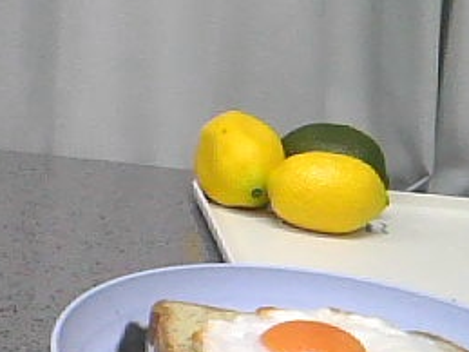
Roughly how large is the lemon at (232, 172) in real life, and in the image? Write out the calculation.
Real size: about 7.0 cm
Edges: (222, 204), (251, 117)
Size in pixels = sqrt((251 - 222)^2 + (204 - 117)^2) = 92 px
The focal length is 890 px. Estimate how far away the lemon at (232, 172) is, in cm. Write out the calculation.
Distance from the camera = focal length * real size / size in pixels = 890 * 7.0 / 92 = 67.7 cm
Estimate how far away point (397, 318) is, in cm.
42.7
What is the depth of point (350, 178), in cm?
60.0
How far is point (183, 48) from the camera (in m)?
0.760
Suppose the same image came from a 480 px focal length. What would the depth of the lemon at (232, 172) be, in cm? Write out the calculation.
Distance from the camera = focal length * real size / size in pixels = 480 * 7.0 / 92 = 36.5 cm
